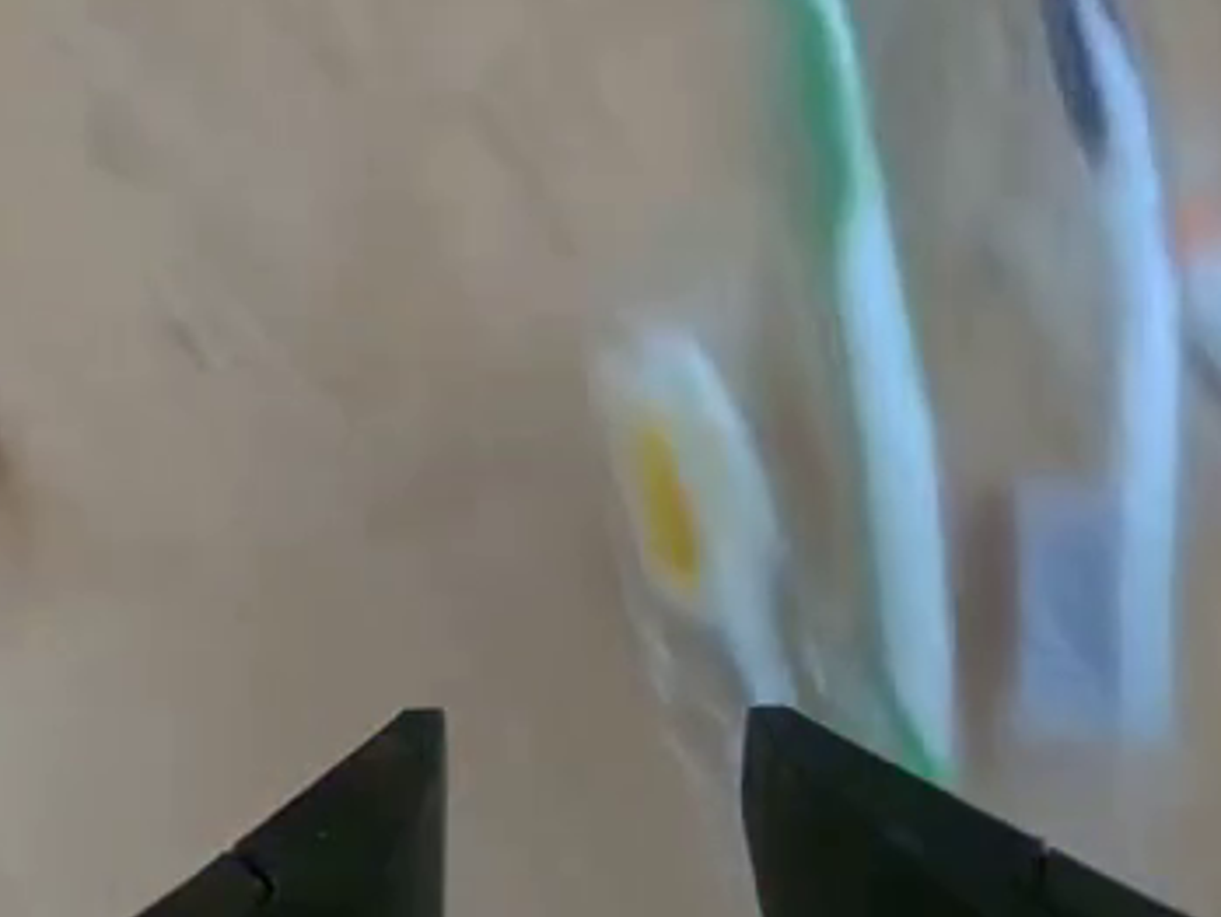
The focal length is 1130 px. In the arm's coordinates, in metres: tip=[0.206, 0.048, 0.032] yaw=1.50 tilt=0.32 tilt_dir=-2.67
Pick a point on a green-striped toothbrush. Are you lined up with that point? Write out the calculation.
Green-striped toothbrush: at (865, 379)
Where the gripper would land: (610, 682)
Gap right in the picture: about 0.029 m
Gap up in the picture: about 0.037 m
Picture right, in the arm's axes = (cos(yaw), sin(yaw)) = (cos(1.50), sin(1.50)) = (0.071, 0.997)
Picture up, in the arm's axes = (-sin(yaw), cos(yaw)) = (-0.997, 0.071)
Move = gap right * picture right + gap up * picture up = 0.029 * (0.071, 0.997) + 0.037 * (-0.997, 0.071) = (-0.035, 0.032) m
New position = tip + move = (0.206, 0.048) + (-0.035, 0.032) = (0.171, 0.080) m
Distance to move = sqrt((-0.035)^2 + 0.032^2) = 0.047 m
Lined up (within 0.02 m)? 0.047 >= 0.02, so no
